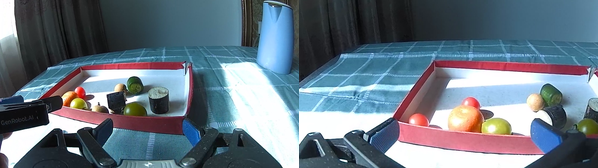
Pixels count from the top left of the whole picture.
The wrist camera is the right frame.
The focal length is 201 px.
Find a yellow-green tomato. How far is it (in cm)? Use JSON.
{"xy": [496, 126], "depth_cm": 21.0}
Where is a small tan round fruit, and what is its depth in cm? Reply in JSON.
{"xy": [535, 101], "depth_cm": 27.5}
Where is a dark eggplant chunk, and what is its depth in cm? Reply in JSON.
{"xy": [553, 115], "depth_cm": 22.0}
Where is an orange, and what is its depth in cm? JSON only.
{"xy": [466, 118], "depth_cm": 22.4}
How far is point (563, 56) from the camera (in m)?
0.481
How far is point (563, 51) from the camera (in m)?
0.532
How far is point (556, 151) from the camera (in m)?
0.073
